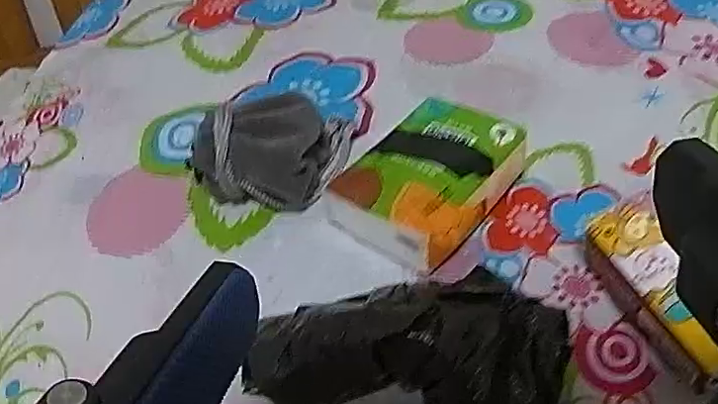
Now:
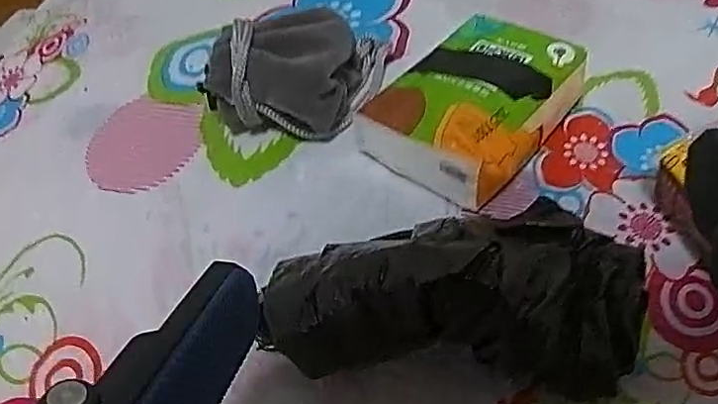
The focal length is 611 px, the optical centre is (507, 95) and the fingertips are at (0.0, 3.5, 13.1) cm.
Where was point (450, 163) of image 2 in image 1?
[404, 234]
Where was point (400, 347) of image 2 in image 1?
[360, 389]
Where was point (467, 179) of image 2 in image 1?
[419, 248]
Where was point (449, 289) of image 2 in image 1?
[397, 344]
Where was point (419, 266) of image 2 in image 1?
[372, 327]
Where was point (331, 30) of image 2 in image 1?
[301, 114]
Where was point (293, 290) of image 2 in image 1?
[272, 344]
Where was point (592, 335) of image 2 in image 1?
[519, 383]
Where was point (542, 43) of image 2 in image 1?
[486, 124]
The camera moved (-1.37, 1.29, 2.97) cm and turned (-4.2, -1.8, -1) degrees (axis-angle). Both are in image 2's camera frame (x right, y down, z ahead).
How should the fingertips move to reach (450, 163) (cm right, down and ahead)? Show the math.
Match in image 1: (404, 234)
Lens distortion: too large to triangulate
Depth by eye ≈ 19.0 cm
Right of the camera = (x - centre x) * depth / focal length = (450 - 507) * 19.0 / 611 = -1.8 cm
Down from the camera = (y - centre y) * depth / focal length = (163 - 95) * 19.0 / 611 = 2.1 cm
From the fingertips = (right, down, depth) - fingertips = (-1.8, 2.1, 19.0) - (0.0, 3.5, 13.1) = (-1.8, -1.4, 5.9) cm
If I closed now, would that point be between the fingertips? no
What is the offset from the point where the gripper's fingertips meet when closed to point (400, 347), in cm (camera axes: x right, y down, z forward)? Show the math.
Match in image 1: (360, 389)
Lens distortion: too large to triangulate
Depth by eye ≈ 14.0 cm
Right of the camera ≈ -2.6 cm
Down from the camera ≈ 6.2 cm
From the fingertips = (right, down, depth) - fingertips = (-2.6, 6.2, 14.0) - (0.0, 3.5, 13.1) = (-2.6, 2.7, 0.9) cm
If I closed now, would that point be between the fingertips? no
